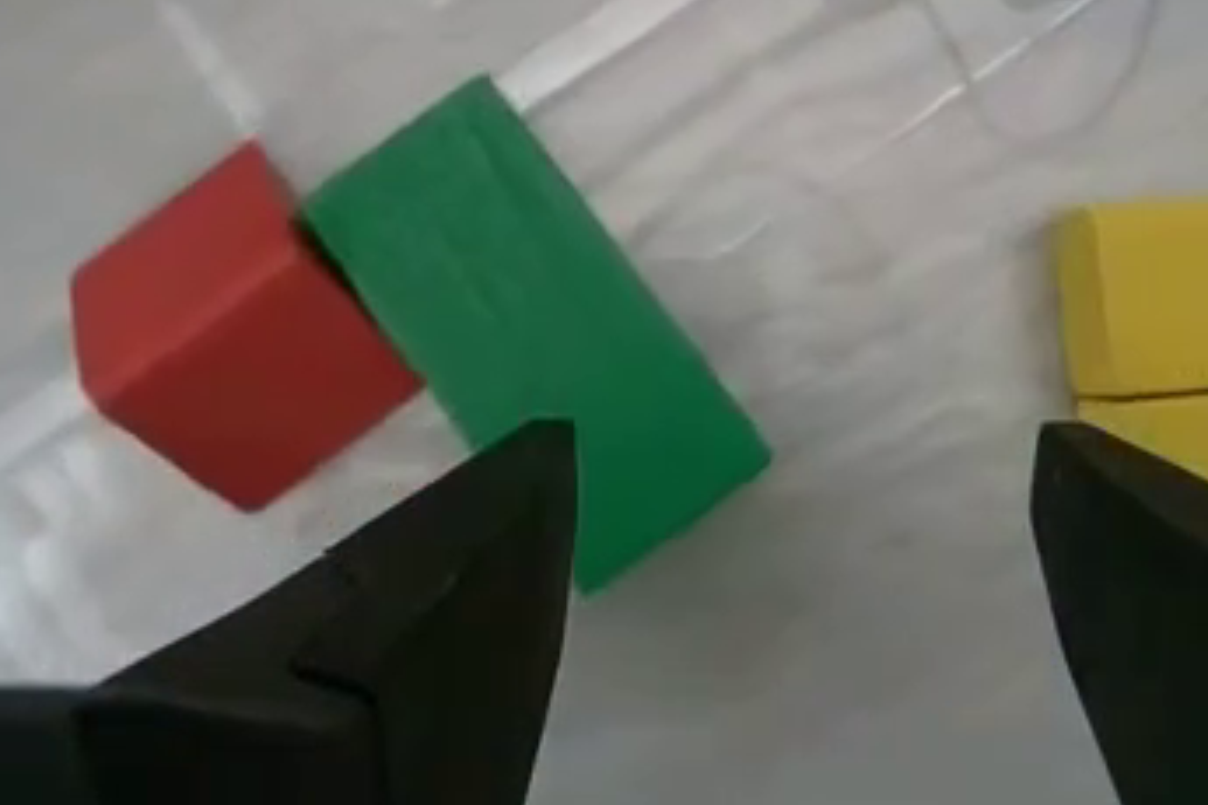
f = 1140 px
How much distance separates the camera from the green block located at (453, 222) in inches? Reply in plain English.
Its depth is about 5.4in.

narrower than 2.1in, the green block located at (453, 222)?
Yes

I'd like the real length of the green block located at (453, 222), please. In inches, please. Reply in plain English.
It comes to about 2.3in.

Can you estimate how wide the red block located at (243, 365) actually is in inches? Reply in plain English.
1.2in wide.

